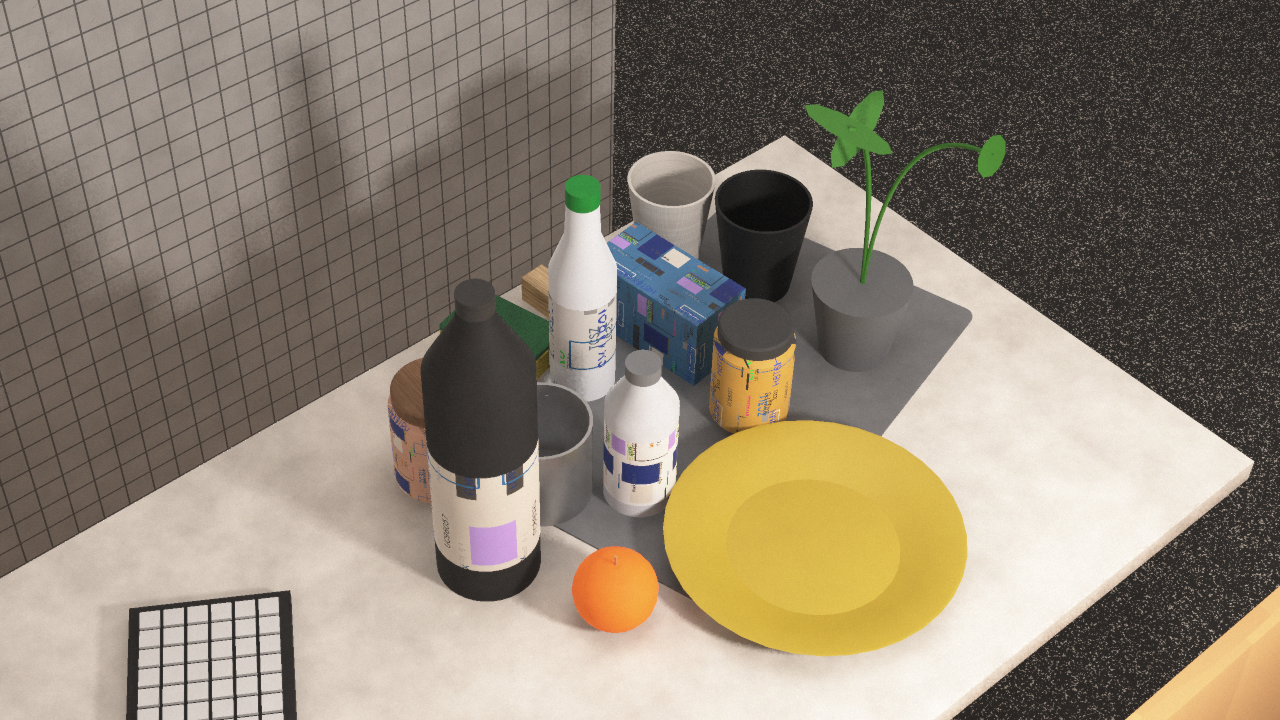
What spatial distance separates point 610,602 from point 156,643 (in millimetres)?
365

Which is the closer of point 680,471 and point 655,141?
point 680,471

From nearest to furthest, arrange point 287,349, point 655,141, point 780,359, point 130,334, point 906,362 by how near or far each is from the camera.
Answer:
point 780,359 → point 906,362 → point 130,334 → point 287,349 → point 655,141

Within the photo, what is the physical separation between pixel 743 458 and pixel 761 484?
0.093ft

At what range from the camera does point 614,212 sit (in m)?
3.190

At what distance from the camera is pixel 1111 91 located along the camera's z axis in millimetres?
3447

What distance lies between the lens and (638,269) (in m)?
1.784

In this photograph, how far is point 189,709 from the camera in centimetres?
151.3

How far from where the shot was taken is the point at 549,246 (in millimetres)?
2376

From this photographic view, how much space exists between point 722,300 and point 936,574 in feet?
1.048

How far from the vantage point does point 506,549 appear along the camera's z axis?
1.572 m

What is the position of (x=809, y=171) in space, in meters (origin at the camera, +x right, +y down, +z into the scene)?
(0.175, -0.195, 2.013)

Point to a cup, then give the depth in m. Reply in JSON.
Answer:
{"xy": [762, 211], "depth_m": 1.874}

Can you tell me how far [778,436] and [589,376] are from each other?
17.8 centimetres

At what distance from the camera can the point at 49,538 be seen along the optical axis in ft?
6.771

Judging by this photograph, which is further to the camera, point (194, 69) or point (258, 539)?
point (194, 69)

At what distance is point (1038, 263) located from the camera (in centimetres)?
312.5

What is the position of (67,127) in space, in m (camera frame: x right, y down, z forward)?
(-0.522, -0.212, 1.774)
